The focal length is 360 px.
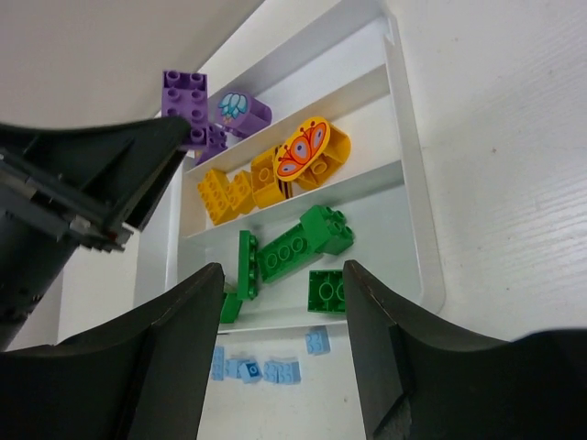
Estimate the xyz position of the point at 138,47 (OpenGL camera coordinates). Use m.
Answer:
(-0.223, 0.251, -0.512)

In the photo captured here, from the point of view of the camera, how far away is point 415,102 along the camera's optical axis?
28.0cm

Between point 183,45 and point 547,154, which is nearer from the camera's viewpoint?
point 547,154

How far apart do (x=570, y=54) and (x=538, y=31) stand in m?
0.028

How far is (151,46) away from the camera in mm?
514

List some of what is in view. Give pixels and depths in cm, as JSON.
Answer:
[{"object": "orange butterfly brick", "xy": [307, 150], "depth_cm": 29.8}]

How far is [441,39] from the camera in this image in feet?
0.905

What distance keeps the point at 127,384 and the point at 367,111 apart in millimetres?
286

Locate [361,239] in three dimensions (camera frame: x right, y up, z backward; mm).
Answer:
(52, -13, -285)

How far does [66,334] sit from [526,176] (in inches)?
30.55

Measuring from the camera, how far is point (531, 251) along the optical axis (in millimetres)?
209

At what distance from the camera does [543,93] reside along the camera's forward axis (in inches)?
8.73

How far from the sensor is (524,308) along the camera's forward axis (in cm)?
20.6

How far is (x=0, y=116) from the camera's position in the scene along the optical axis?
0.584 metres

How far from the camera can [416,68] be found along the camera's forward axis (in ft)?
0.936

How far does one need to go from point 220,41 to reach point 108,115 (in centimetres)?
25.4

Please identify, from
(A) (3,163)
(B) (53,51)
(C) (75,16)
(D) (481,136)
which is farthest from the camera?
(B) (53,51)

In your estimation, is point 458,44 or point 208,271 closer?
point 208,271
